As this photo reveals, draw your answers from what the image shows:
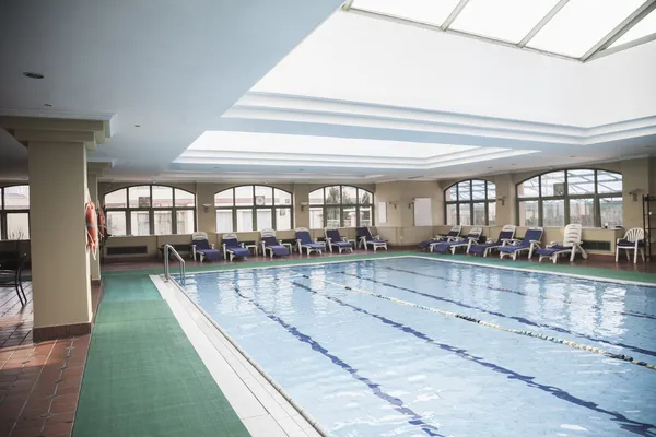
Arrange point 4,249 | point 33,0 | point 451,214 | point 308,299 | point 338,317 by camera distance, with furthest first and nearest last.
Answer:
point 451,214, point 4,249, point 308,299, point 338,317, point 33,0

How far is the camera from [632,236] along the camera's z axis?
12609 millimetres

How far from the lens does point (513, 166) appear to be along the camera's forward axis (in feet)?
47.7

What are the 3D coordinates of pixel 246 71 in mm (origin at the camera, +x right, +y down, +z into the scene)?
(-743, -1341, 4164)

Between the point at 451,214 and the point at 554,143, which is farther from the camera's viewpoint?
the point at 451,214

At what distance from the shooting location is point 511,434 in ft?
10.9

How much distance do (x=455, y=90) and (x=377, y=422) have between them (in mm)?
5884

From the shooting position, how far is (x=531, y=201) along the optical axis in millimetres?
16172

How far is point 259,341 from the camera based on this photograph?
586 cm

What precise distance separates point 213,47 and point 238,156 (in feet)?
27.8

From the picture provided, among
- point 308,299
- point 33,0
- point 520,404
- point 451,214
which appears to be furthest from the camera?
point 451,214

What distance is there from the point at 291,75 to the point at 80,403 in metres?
4.71

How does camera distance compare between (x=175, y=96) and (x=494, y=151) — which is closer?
(x=175, y=96)

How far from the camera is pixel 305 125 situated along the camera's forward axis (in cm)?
700

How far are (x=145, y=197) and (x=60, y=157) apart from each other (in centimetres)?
1150

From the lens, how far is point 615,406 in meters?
3.74

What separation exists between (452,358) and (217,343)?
275 cm

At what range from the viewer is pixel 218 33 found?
330 centimetres

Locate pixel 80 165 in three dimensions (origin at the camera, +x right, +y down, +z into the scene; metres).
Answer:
(-3.22, -0.69, 5.94)

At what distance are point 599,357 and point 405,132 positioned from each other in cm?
457

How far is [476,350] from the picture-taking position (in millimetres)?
5348

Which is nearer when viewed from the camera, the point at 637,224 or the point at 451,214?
the point at 637,224

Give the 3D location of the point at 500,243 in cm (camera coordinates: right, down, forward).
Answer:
(592, 85, 1570)
